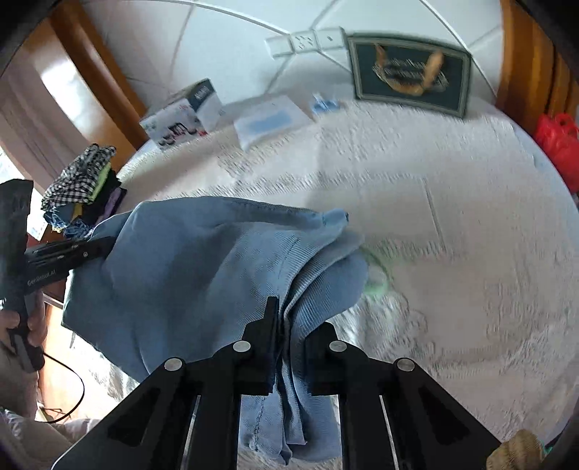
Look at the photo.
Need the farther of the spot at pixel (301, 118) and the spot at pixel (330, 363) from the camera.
the spot at pixel (301, 118)
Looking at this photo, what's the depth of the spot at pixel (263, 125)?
0.455 meters
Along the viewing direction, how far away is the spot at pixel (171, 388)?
0.053 meters
